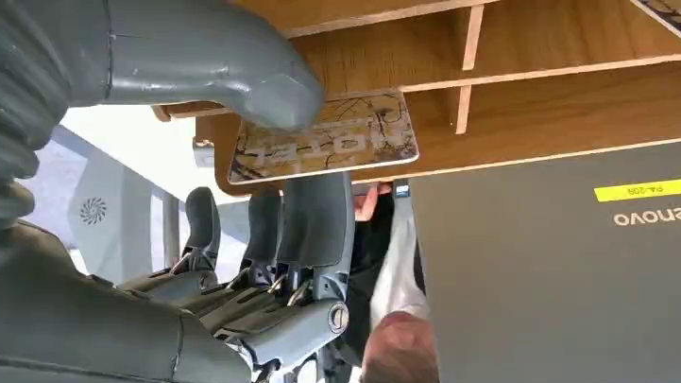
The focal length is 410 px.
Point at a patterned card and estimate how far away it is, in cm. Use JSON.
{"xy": [358, 137], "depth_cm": 12.3}
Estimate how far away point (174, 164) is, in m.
0.477
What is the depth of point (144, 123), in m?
0.387
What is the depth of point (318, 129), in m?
0.129
